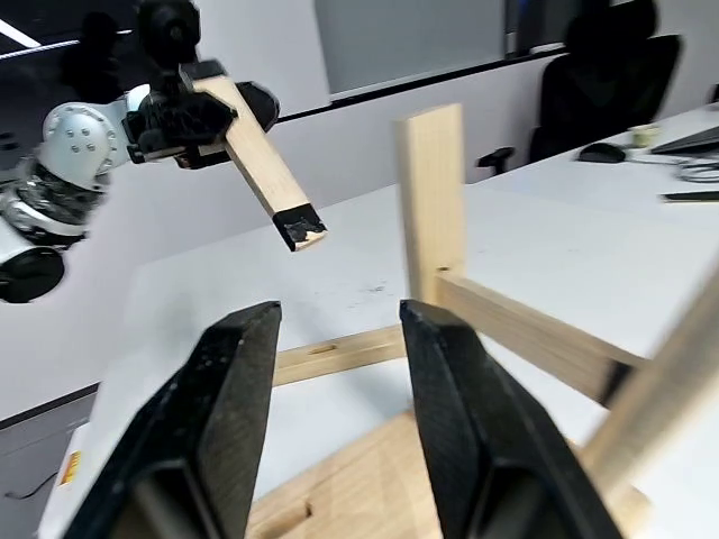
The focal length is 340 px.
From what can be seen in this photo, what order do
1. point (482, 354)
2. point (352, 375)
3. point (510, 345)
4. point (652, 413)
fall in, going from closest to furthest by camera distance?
1. point (482, 354)
2. point (652, 413)
3. point (510, 345)
4. point (352, 375)

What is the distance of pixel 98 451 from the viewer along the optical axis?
0.333 meters

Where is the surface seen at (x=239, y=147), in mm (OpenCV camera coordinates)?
(-75, -92, 223)

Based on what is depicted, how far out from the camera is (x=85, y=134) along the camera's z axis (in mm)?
276

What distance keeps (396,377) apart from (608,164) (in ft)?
2.405

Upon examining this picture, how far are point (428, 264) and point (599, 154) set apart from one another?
2.606 feet

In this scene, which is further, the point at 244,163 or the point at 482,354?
the point at 244,163

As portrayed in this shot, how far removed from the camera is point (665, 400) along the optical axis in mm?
117

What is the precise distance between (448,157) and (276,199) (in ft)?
0.351

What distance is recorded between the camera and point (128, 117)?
26.9 cm

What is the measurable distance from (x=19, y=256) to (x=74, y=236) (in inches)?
1.70

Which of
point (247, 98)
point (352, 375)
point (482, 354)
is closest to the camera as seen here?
point (482, 354)

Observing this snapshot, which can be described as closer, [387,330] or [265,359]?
[265,359]

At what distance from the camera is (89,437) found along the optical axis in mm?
354

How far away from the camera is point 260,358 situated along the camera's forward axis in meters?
0.081

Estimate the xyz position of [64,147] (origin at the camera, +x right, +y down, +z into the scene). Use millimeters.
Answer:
(-234, -115, 274)

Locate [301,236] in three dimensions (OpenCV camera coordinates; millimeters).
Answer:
(-33, -33, 212)

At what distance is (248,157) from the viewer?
0.222 m

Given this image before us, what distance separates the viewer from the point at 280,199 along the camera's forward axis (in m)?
0.218

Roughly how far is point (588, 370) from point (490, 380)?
11.1 cm

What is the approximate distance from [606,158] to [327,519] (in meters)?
0.889

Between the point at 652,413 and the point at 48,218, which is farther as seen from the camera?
the point at 48,218

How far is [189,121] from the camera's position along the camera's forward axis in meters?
0.217
